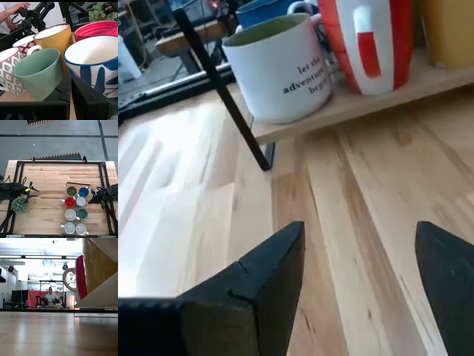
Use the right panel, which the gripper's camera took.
> Is the gripper's aim off the mugs located at 281,74 by no more than 50 millimetres?
no
> In the approach direction, what's the distance between the fingertips and the mugs located at 281,74? Spell it out.
two hundred thirty-five millimetres
